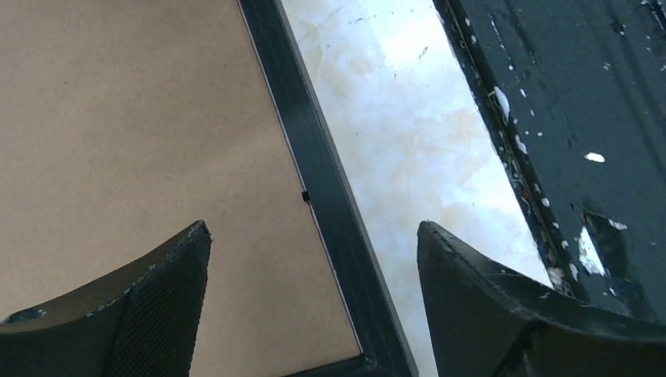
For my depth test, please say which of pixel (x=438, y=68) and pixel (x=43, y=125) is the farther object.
pixel (x=43, y=125)

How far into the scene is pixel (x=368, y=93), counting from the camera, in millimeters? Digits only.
191

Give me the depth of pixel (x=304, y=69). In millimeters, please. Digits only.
192

